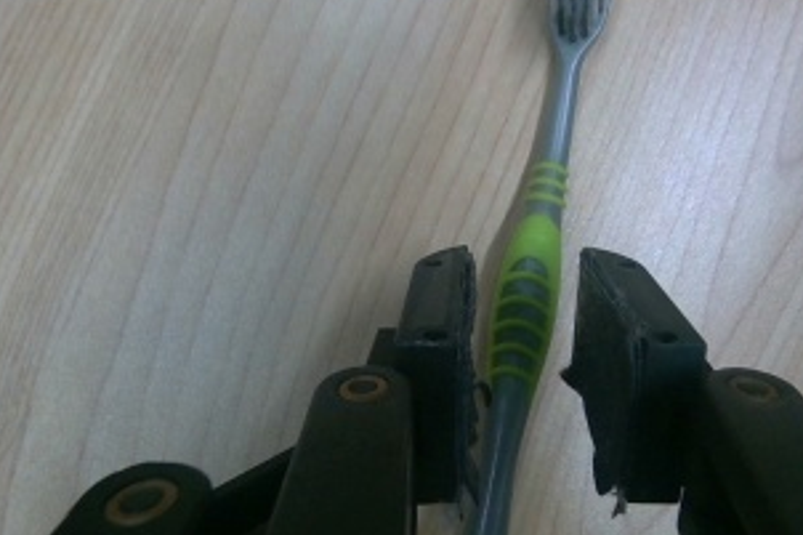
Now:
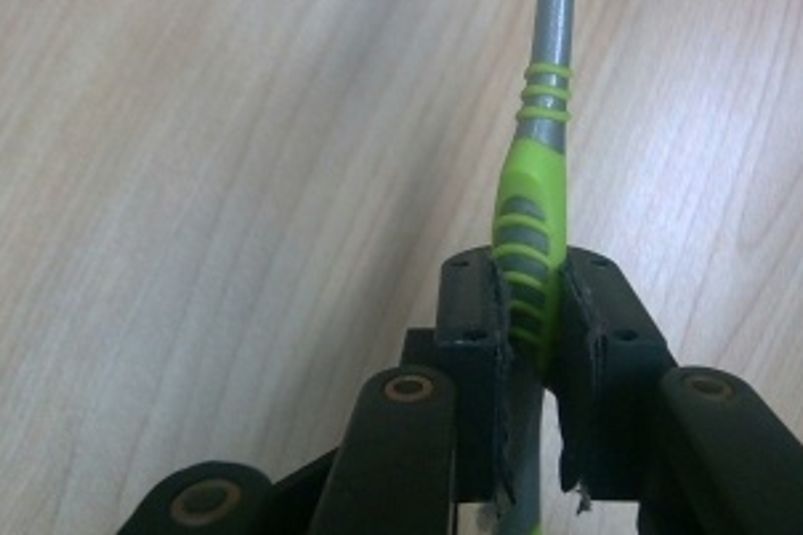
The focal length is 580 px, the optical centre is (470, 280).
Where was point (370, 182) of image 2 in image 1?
[354, 96]
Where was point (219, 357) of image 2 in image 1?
[186, 298]
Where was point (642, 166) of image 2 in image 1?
[664, 73]
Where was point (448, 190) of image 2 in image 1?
[442, 104]
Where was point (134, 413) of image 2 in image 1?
[92, 362]
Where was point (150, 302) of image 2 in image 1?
[106, 236]
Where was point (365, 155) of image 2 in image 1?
[347, 66]
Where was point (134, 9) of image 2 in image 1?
out of view
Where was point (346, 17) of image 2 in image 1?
out of view
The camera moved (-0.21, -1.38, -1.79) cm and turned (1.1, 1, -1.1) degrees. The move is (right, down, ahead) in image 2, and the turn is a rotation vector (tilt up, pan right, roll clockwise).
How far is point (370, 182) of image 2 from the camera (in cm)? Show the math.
Match in image 1: (354, 96)
Lens distortion: small
Without the rotation = (354, 96) rotated by (-1.1, -1, 1.1) degrees = (348, 105)
Parallax in y = 105 - 182 = -77 px
Pixels from centre = 105 - 280 = -175 px
Depth = (focal length * move down - pixels from centre * move ahead) / parallax = (580 * (-1.38) - (-175) * (-1.79)) / (-77) = (-800.4 - 313.25) / (-77) = -1113.65 / (-77) = 14.5 cm
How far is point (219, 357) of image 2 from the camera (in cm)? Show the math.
Match in image 1: (186, 298)
Lens distortion: small
Without the rotation = (186, 298) rotated by (-1.1, -1, 1.1) degrees = (173, 304)
Parallax in y = 304 - 357 = -53 px
Pixels from centre = 304 - 280 = 24 px
Depth = (focal length * move down - pixels from centre * move ahead) / parallax = (580 * (-1.38) - 24 * (-1.79)) / (-53) = (-800.4 - (-42.96)) / (-53) = -757.44 / (-53) = 14.3 cm
